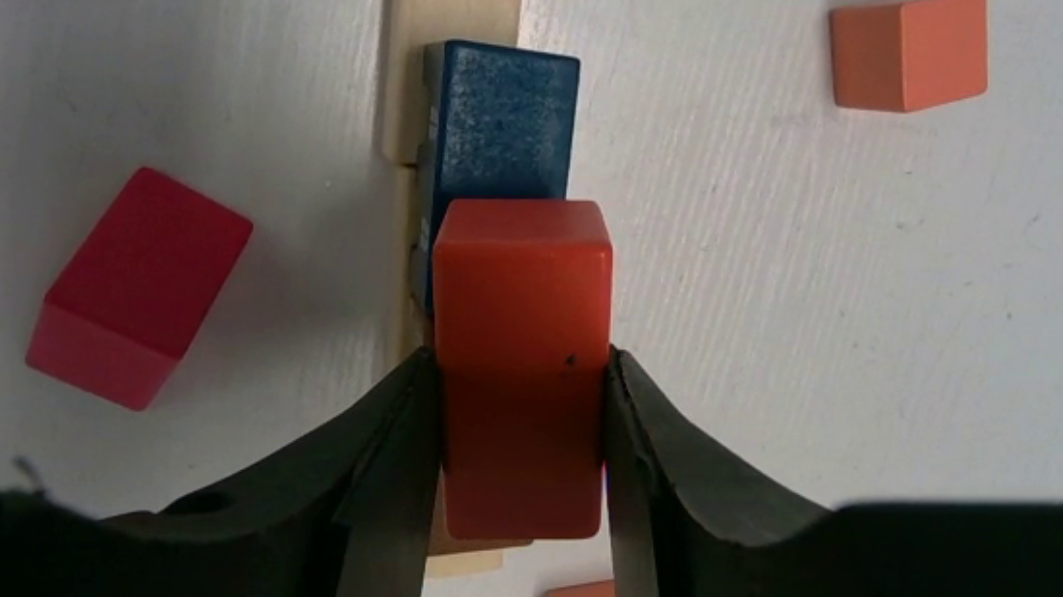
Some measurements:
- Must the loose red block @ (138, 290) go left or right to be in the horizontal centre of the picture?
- right
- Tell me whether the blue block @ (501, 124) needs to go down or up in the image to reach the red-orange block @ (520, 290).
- down
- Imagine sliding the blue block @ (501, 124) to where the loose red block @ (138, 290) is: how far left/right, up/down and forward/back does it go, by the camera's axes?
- left 0.081 meters; down 0.035 meters; forward 0.006 meters
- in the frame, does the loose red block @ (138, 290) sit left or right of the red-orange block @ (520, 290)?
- left
